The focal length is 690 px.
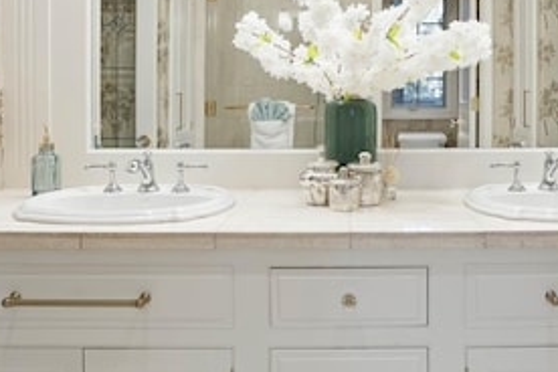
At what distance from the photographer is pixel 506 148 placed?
90.0 inches

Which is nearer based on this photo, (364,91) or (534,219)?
(534,219)

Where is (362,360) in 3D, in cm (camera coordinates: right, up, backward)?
(21, -43, -175)

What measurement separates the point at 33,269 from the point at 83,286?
13 centimetres

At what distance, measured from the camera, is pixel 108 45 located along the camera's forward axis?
240 cm

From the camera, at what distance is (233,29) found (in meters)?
2.32

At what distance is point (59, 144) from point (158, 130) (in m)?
0.33

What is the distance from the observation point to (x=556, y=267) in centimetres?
168

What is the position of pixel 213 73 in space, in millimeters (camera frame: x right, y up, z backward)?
(-221, 388, -2366)

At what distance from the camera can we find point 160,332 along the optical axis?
1.80 meters

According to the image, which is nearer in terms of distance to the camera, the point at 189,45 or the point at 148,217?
the point at 148,217

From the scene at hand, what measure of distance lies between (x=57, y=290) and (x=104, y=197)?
0.45 meters

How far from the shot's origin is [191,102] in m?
2.39

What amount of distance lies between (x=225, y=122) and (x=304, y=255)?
2.62 ft

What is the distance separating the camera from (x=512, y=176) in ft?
7.58

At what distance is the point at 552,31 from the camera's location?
222 cm

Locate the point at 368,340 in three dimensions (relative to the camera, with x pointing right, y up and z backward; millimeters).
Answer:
(228, -377, -1745)

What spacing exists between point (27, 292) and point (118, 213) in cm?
28

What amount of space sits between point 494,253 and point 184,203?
0.94 meters

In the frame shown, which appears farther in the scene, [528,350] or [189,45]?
[189,45]

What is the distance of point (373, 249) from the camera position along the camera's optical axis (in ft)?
5.59
